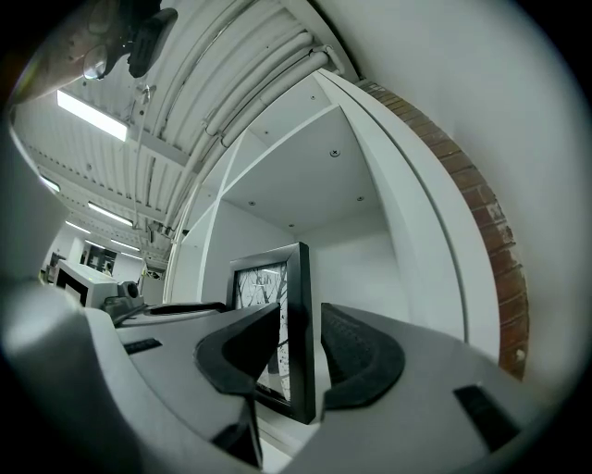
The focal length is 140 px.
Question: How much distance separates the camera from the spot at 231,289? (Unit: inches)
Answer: 5.6

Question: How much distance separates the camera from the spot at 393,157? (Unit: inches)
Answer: 2.7

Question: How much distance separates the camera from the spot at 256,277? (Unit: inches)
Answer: 5.2

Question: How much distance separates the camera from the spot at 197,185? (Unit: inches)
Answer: 23.7

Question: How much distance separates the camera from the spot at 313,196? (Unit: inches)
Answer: 10.4

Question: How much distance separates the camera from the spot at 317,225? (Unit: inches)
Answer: 14.5

